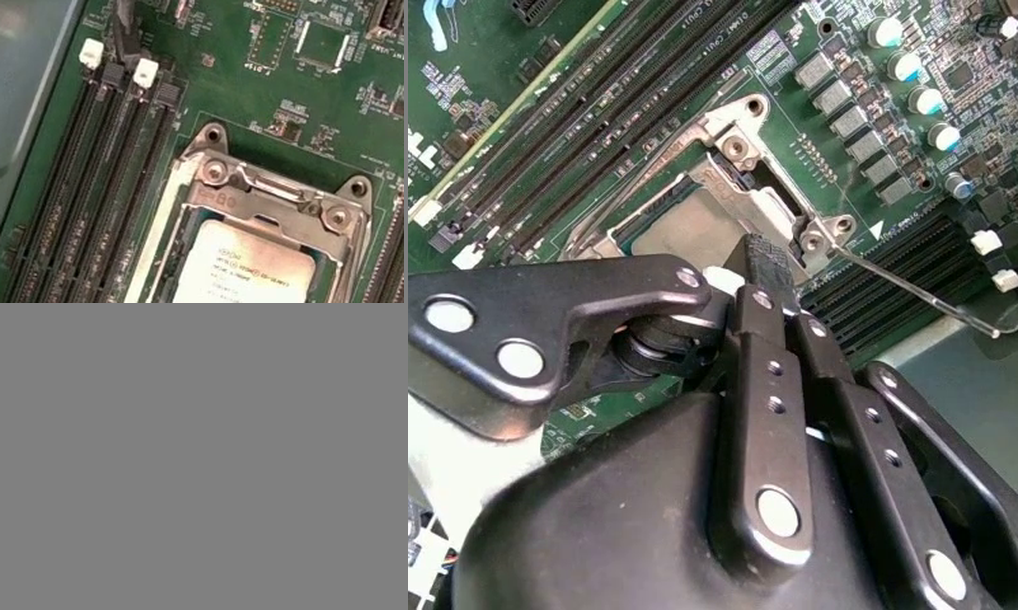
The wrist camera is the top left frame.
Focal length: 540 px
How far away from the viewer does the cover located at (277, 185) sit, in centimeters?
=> 19.4 centimeters from the camera.
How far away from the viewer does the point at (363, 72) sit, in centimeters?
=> About 19.9 centimeters.
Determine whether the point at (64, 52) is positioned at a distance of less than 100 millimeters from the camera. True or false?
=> false
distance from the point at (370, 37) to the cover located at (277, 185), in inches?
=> 2.5 inches
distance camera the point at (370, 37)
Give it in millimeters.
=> Its depth is about 198 millimeters.
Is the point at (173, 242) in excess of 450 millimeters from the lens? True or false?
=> false
